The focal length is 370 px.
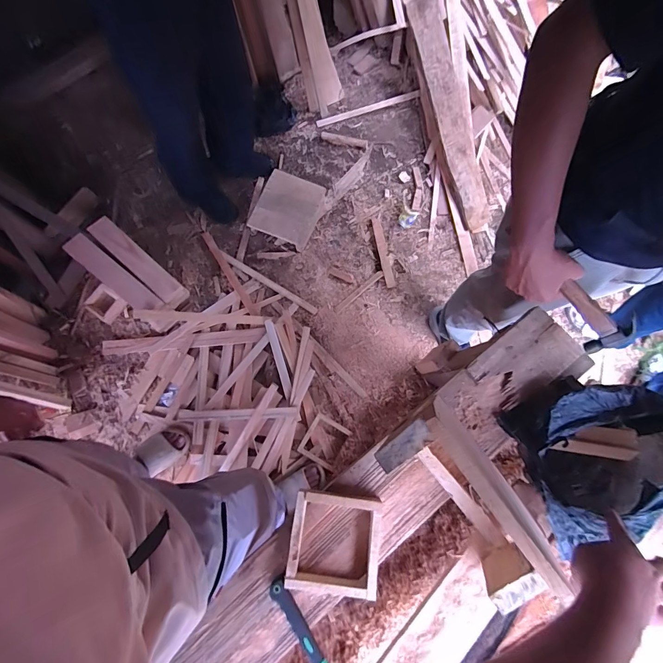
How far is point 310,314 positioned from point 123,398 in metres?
0.76

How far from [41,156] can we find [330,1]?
1446 mm

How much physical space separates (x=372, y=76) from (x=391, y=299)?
93.5cm

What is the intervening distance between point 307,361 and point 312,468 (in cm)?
36.4

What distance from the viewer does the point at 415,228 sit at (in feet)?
4.74

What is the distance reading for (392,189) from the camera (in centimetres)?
147.0

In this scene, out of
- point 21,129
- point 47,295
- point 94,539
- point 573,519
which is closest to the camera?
point 94,539

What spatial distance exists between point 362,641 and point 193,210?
1.51 meters

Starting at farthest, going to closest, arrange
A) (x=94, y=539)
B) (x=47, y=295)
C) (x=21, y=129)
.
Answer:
(x=21, y=129), (x=47, y=295), (x=94, y=539)

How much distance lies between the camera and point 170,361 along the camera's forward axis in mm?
1362

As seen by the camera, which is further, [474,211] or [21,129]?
[21,129]

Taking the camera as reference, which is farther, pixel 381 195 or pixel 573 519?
pixel 381 195

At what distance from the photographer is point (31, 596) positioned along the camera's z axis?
0.25 meters

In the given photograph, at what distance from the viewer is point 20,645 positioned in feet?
0.71

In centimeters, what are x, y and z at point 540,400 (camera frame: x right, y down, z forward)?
(37.5, 12.4, 65.5)

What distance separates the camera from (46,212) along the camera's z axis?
1.38m

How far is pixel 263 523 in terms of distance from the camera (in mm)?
710

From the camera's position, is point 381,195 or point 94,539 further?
point 381,195

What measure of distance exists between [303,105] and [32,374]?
1476 millimetres

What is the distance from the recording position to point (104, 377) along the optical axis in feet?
4.46

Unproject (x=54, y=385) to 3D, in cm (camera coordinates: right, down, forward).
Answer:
(-101.6, 20.0, 133.7)

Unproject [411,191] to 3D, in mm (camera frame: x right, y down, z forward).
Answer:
(321, -560, 1464)

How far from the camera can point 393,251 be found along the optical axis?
1435 mm
